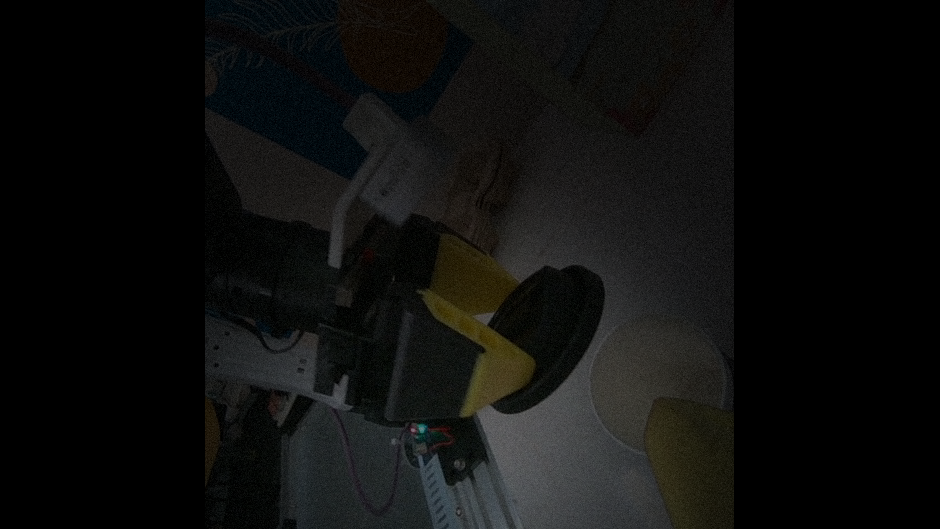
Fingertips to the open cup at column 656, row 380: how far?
0.295 m

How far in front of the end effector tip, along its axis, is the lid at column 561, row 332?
0.097 m

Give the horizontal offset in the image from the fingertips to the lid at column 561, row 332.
0.061 m right

